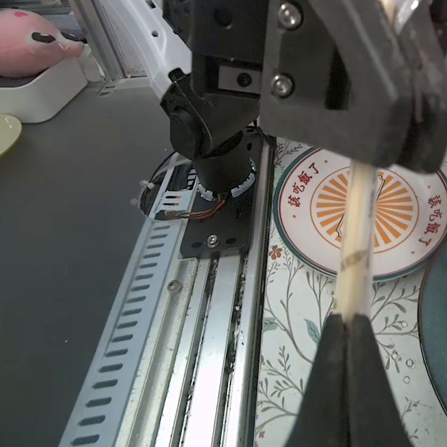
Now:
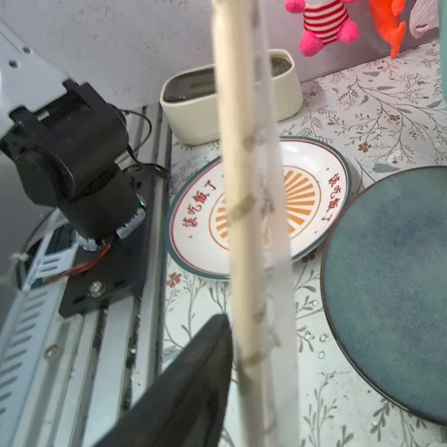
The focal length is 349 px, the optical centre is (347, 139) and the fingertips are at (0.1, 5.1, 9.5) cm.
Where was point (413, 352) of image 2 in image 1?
out of view
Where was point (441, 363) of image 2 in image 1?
out of view
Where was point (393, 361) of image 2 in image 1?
out of view
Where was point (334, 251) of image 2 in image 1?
[432, 281]
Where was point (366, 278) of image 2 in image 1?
out of view
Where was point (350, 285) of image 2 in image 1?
[445, 323]
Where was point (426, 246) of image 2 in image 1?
out of view
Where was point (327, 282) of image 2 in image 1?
[423, 313]
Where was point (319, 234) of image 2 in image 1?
[417, 258]
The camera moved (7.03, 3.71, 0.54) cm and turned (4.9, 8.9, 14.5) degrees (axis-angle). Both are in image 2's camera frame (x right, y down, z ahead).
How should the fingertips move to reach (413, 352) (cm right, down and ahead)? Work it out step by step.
Match in image 1: out of view, so can't triangulate
Depth by eye ≈ 24.4 cm
Right of the camera ≈ 4.6 cm
Down from the camera ≈ 13.9 cm
From the fingertips = (right, down, depth) - fingertips = (4.6, 13.9, 24.4) - (0.1, 5.1, 9.5) = (4.5, 8.8, 14.9) cm
Between the fingers? no
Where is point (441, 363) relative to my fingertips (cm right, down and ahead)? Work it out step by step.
Match in image 1: out of view, so can't triangulate
Depth by eye ≈ 23.6 cm
Right of the camera ≈ 6.4 cm
Down from the camera ≈ 14.2 cm
From the fingertips = (right, down, depth) - fingertips = (6.4, 14.2, 23.6) - (0.1, 5.1, 9.5) = (6.3, 9.1, 14.1) cm
Between the fingers? no
